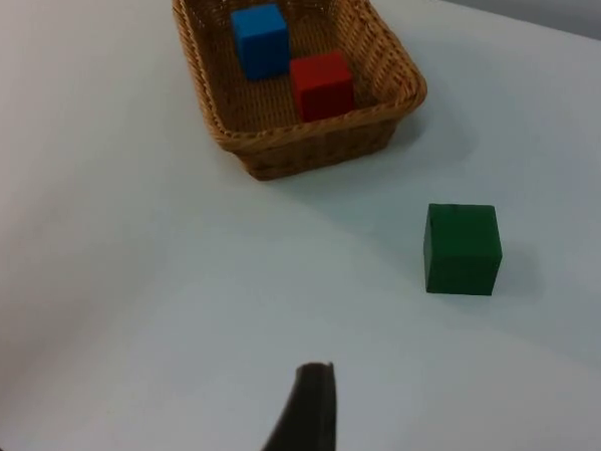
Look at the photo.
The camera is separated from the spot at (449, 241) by 43.9 centimeters.
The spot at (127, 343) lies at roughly 45.2 centimeters from the camera.
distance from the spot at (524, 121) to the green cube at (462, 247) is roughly 22.4 centimeters
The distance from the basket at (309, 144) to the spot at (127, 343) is 22.1 centimeters.
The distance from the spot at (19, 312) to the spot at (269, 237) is 20.3 centimeters.
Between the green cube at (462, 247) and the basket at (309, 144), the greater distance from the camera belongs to the basket.
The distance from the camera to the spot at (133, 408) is 41.7 centimeters.
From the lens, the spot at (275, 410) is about 41.0 centimeters away.
